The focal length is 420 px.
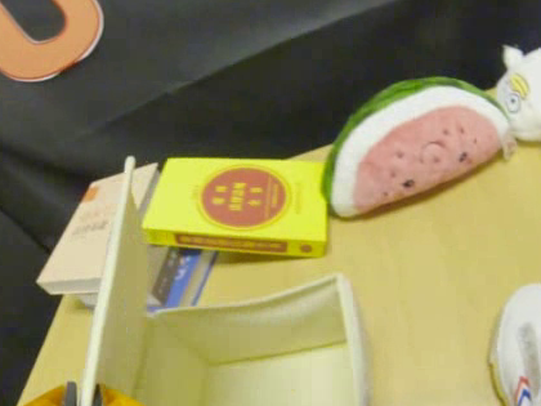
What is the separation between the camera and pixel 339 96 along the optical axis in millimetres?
797

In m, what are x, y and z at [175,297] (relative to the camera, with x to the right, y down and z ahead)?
(-0.131, 0.157, 0.580)

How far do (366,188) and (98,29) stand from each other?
22.37 inches

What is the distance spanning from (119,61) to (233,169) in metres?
0.338

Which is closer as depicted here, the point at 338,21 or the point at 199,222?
the point at 199,222

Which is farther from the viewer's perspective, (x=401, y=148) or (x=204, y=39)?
(x=204, y=39)

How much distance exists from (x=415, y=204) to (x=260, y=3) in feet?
1.510

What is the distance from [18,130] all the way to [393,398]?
0.897m

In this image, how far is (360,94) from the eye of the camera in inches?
31.35

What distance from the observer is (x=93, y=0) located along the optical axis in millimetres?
630

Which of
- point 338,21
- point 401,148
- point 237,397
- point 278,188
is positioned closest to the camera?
point 237,397

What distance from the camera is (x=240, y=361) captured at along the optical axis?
45.1 cm

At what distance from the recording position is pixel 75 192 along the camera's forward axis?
905 mm

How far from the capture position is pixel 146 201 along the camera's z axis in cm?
63.8

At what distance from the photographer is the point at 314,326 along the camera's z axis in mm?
406

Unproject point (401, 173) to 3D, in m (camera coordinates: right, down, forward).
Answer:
(0.186, -0.044, 0.552)

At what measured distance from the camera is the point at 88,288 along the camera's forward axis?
558mm

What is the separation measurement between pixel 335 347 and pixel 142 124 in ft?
2.037

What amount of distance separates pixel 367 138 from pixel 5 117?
734 mm

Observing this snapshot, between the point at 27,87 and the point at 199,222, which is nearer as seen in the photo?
the point at 199,222

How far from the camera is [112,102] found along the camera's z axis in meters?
0.769

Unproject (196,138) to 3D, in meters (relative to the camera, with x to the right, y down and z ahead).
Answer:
(-0.149, -0.151, 0.838)

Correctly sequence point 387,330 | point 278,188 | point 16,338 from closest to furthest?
1. point 387,330
2. point 278,188
3. point 16,338
